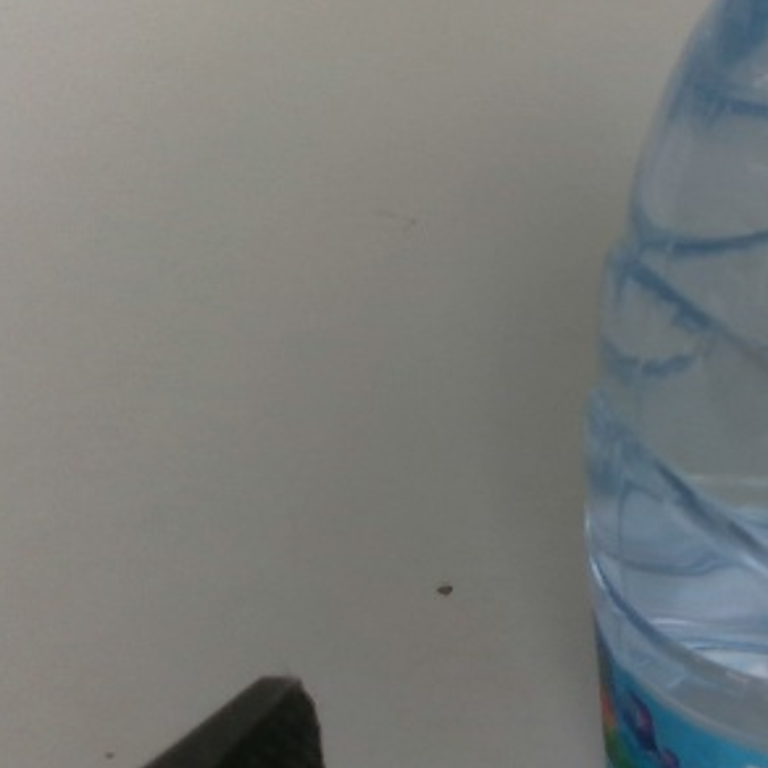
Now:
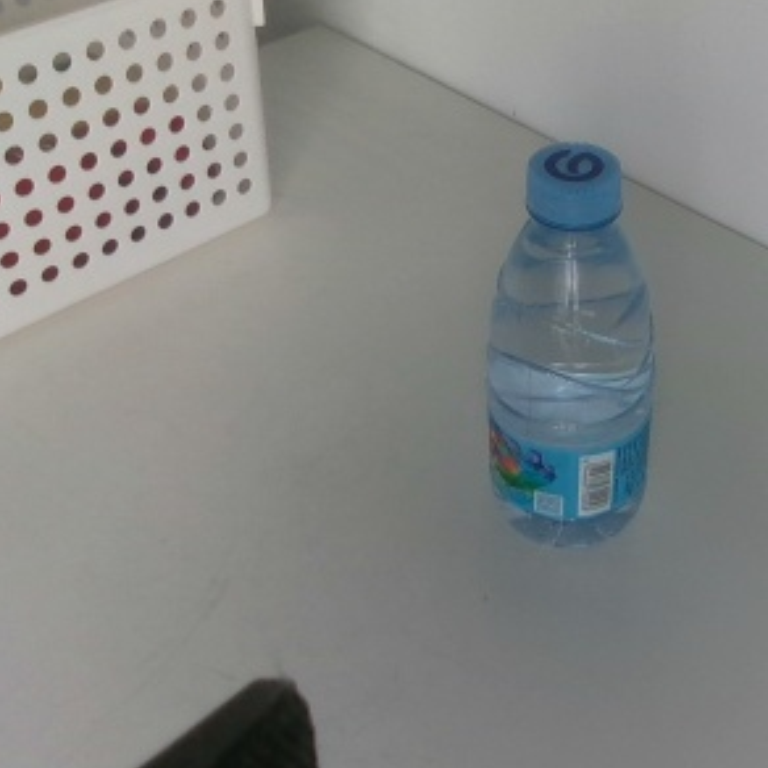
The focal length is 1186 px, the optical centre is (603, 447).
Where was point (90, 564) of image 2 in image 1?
out of view
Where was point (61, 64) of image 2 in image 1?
out of view
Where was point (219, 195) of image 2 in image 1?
out of view
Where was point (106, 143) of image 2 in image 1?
out of view
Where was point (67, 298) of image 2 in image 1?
out of view
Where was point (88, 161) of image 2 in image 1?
out of view
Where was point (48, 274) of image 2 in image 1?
out of view
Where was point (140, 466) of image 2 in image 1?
out of view
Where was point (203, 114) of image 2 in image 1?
out of view
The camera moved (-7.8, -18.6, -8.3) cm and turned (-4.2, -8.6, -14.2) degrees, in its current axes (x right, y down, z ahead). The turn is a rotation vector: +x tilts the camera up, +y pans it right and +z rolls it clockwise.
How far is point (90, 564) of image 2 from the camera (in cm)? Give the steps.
In image 1: out of view, so can't triangulate
Depth by eye ≈ 47.3 cm
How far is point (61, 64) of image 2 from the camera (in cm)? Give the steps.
In image 1: out of view, so can't triangulate
Depth by eye ≈ 50.2 cm
